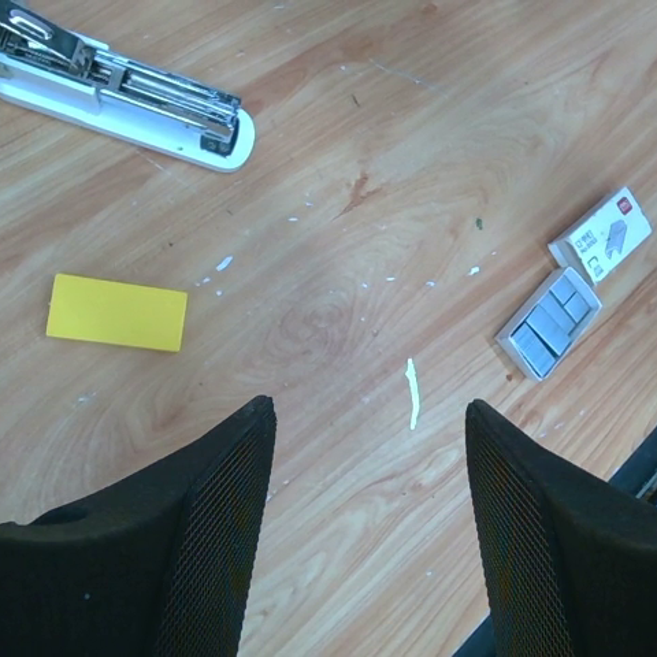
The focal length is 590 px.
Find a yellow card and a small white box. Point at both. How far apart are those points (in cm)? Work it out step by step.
Yellow card: pixel (104, 311), depth ≈ 23.2 cm
Small white box: pixel (596, 245), depth ≈ 31.3 cm
Difference in the image plane ≈ 22.7 cm
Depth difference = 31.3 − 23.2 = 8.1 cm
Straight-line distance = √(difference in the image plane² + depth difference²) = √(22.7² + 8.1²) = 24.1 cm
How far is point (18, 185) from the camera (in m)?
0.235
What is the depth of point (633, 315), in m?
0.339
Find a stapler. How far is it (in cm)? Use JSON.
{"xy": [51, 69], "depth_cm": 21.5}
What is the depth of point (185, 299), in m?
0.243
